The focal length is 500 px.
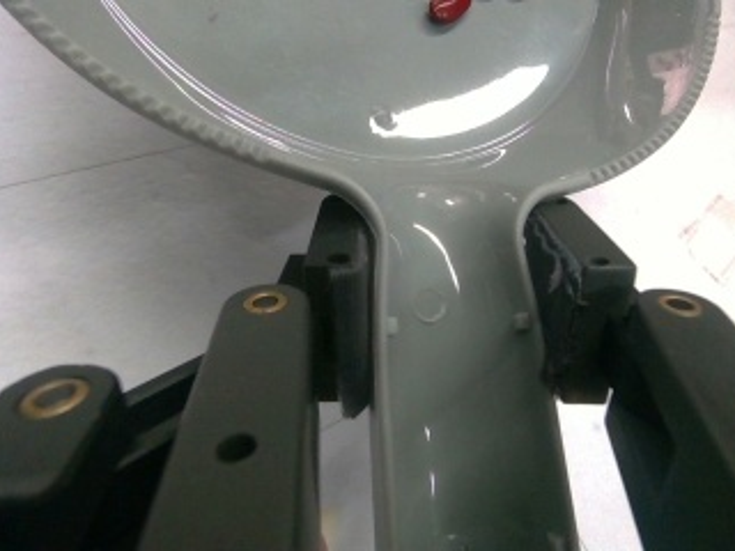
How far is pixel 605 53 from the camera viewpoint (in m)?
0.122

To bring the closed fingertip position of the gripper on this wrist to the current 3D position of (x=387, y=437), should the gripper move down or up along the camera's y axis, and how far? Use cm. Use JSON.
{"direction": "down", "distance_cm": 3.0}

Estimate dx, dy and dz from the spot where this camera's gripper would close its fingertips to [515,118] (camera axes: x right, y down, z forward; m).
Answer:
(0.021, -0.033, 0.009)

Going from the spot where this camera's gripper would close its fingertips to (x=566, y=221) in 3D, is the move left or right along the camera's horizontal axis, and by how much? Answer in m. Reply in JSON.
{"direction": "right", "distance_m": 0.022}

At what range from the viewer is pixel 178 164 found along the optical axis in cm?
15.1

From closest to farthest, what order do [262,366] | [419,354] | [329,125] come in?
[262,366] < [419,354] < [329,125]

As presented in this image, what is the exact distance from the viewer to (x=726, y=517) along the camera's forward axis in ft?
0.151

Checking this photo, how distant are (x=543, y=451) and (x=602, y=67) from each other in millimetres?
96

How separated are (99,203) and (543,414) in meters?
0.125

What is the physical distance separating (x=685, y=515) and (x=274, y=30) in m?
0.111

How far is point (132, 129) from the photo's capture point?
152 millimetres

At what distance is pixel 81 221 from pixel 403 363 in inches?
4.00

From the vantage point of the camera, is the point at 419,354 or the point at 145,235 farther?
the point at 145,235

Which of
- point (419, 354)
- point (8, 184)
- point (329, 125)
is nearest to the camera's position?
point (419, 354)

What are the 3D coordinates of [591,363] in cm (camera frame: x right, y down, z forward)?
(3.7, 1.4, 7.8)

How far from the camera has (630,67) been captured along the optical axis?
116mm

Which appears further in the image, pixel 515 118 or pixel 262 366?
pixel 515 118

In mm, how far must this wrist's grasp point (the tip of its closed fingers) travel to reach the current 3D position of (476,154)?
25

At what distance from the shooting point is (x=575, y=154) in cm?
10.3

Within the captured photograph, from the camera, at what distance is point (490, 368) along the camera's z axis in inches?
3.26

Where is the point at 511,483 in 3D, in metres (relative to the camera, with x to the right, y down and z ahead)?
(0.022, 0.032, 0.075)

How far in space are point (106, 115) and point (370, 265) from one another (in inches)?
4.34

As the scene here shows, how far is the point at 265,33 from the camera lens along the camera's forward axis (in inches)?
4.20

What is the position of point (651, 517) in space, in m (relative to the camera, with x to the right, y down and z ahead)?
(0.038, 0.032, 0.063)

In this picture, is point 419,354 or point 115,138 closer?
point 419,354

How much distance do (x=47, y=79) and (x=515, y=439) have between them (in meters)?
0.160

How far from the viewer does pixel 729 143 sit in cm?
22.8
